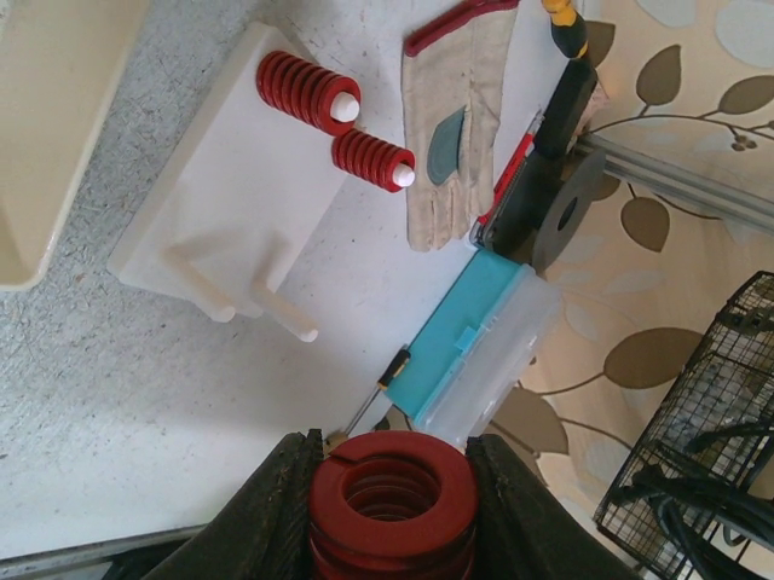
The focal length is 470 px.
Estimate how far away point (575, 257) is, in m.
0.801
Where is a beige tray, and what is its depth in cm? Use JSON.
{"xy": [63, 48], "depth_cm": 16.2}
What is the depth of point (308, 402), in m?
0.523
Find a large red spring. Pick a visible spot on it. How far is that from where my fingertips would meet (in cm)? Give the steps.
Where the fingertips would meet: pixel (398, 461), depth ~ 9.5 cm
Large red spring: pixel (393, 500), depth ~ 9.2 cm
Forward = object depth - fingertip depth = 9.2 - 9.5 = -0.3 cm
Right of the fingertips ~ -0.1 cm
Down from the fingertips ~ 0.6 cm
Straight-line distance = sqrt(forward**2 + right**2 + down**2) = sqrt((-0.3)**2 + (-0.1)**2 + 0.6**2) = 0.7 cm
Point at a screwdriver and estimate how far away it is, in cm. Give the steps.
Position in the image: (569, 24)
Opposite edges: (552, 31), (584, 22)
Size in the image = sqrt((584 - 552)**2 + (31 - 22)**2) = 33 px
Real size ~ 3.5 cm
Depth = focal length * real size / size in the image = 470 * 3.5 / 33 = 49.8 cm
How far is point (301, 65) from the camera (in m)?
0.241
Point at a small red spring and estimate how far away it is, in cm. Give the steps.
Position in the image: (294, 85)
Opposite edges: (296, 116), (320, 66)
Size in the image = sqrt((320 - 296)**2 + (116 - 66)**2) = 55 px
Real size ~ 2.7 cm
Depth = focal length * real size / size in the image = 470 * 2.7 / 55 = 23.1 cm
